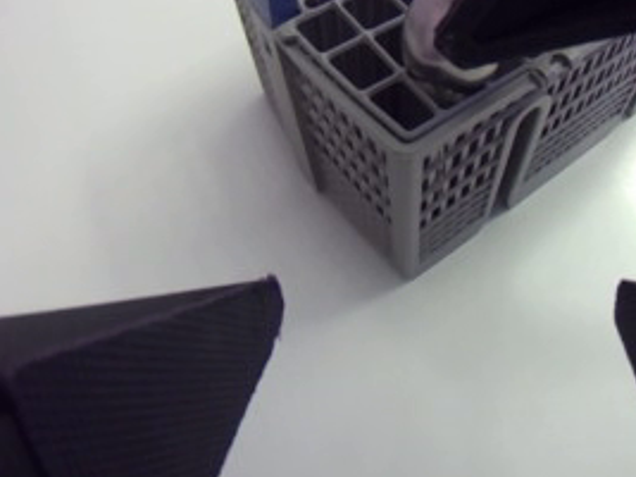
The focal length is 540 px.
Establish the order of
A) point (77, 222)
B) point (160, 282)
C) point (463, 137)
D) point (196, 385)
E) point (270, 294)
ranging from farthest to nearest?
1. point (77, 222)
2. point (160, 282)
3. point (463, 137)
4. point (270, 294)
5. point (196, 385)

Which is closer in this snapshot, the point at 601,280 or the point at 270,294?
the point at 270,294

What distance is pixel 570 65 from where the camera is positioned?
14.8 centimetres

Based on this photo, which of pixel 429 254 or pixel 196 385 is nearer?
pixel 196 385

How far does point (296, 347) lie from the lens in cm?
24.5

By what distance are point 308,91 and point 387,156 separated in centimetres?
5.1

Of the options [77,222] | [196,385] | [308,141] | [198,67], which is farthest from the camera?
[198,67]

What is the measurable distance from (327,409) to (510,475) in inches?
3.31

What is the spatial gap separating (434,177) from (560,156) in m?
0.11

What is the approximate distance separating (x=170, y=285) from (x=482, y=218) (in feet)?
0.51

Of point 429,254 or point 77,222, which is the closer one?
point 429,254

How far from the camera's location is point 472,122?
147 mm

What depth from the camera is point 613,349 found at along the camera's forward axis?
21.9 cm

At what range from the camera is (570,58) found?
147 millimetres

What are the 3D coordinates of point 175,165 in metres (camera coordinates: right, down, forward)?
(-0.081, -0.038, 0.295)

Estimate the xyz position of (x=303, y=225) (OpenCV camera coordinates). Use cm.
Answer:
(-0.7, -0.6, 26.9)

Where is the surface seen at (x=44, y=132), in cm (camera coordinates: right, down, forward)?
(-18.4, -6.1, 32.1)

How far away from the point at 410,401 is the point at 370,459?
0.103ft

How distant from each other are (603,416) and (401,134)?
16.4cm

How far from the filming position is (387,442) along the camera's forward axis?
0.729ft

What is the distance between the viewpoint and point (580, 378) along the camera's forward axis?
21.8 centimetres

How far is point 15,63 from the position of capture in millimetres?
355

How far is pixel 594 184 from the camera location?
0.830 feet
